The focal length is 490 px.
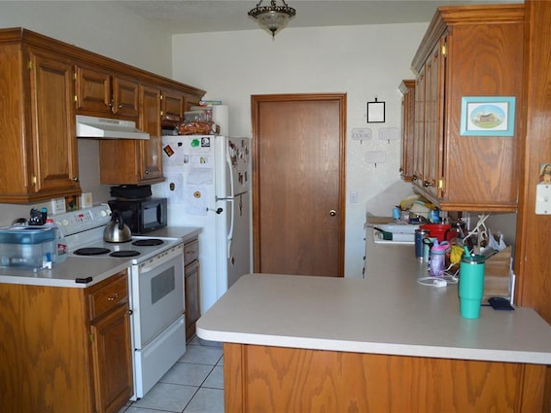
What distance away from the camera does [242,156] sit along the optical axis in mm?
4411

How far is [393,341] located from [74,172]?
2.07 metres

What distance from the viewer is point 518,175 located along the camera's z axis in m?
2.01

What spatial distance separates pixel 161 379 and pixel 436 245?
1.98 m

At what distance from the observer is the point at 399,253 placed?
125 inches

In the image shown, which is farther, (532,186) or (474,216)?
(474,216)

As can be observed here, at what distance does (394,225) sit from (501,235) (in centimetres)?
141

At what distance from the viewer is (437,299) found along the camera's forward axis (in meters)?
2.12

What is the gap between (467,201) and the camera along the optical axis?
209cm

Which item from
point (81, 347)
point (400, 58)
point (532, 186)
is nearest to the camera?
point (532, 186)

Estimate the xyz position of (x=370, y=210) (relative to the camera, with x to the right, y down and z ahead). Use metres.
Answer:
(0.90, 0.04, 4.67)

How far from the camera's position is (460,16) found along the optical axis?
1981mm

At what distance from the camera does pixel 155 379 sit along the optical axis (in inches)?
124

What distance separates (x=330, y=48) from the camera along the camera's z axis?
4575 mm

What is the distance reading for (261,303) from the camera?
2.03 m

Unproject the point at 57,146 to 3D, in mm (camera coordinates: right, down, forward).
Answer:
(-1203, -333, 2681)

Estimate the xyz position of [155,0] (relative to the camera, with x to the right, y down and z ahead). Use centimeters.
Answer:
(-91, -157, 372)

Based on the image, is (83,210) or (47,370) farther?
(83,210)

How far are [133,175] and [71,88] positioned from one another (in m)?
0.90

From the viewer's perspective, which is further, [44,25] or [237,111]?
[237,111]

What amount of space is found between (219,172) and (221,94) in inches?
48.3

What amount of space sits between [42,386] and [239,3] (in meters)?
2.96

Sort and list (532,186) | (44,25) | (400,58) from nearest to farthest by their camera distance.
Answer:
(532,186) < (44,25) < (400,58)
